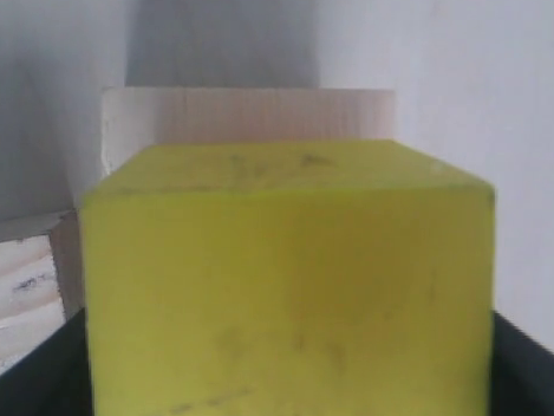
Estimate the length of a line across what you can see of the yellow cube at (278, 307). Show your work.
Physical size ≈ 5.6 cm
Edges: (88, 307), (490, 307)
Size in the image = 490 - 88 = 402 px
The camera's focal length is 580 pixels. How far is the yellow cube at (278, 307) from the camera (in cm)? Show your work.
Depth = focal length · physical size / size in the image = 580 · 5.6 / 402 = 8.1 cm
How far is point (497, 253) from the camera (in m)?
0.258
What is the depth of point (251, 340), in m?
0.078
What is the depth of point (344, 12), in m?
0.236
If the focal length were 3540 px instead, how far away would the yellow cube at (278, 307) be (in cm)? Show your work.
Depth = focal length · physical size / size in the image = 3540 · 5.6 / 402 = 49.3 cm
